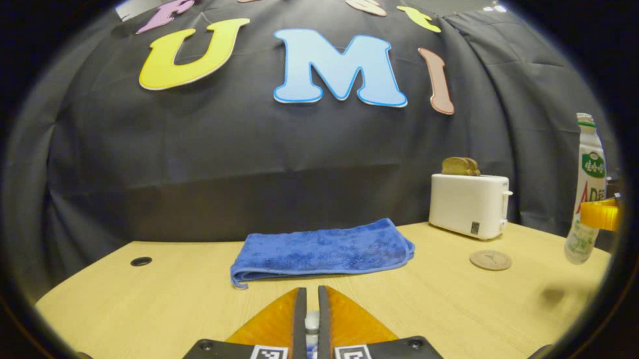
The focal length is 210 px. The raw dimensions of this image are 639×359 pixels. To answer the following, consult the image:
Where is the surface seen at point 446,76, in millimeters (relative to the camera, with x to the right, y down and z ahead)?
(517, -488, 630)

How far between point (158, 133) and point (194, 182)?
199 millimetres

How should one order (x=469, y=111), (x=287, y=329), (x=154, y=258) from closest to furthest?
(x=287, y=329) → (x=154, y=258) → (x=469, y=111)

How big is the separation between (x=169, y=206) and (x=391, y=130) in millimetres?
662

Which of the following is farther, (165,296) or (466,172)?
(466,172)

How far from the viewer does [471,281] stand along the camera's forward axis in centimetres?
24.0

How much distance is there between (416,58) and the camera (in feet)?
1.946

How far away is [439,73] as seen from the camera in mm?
621

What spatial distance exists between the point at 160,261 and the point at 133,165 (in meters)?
0.320

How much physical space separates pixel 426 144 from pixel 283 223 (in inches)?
19.97

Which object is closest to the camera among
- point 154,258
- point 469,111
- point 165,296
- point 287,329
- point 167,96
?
point 287,329

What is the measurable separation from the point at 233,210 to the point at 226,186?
7.2cm

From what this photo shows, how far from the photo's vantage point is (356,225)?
55.1 centimetres

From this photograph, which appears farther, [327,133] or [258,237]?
[327,133]

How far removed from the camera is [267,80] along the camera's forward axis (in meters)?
0.485

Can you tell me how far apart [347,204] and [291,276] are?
276mm

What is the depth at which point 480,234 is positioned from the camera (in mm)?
381

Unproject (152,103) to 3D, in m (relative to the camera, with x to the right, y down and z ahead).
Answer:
(-0.471, -0.268, 0.418)

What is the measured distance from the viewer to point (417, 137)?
0.582 metres

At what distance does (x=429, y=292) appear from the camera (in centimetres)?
24.0

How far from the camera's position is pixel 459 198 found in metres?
0.460

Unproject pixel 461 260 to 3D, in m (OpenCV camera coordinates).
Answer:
(0.294, 0.177, 0.320)
